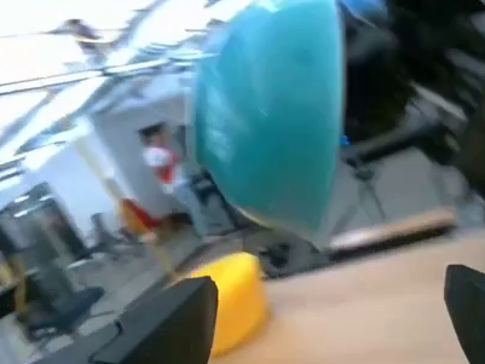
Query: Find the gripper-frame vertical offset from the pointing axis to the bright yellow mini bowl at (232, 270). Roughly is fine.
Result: 14 centimetres down
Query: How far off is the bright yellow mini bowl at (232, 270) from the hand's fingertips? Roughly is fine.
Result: ~32 centimetres
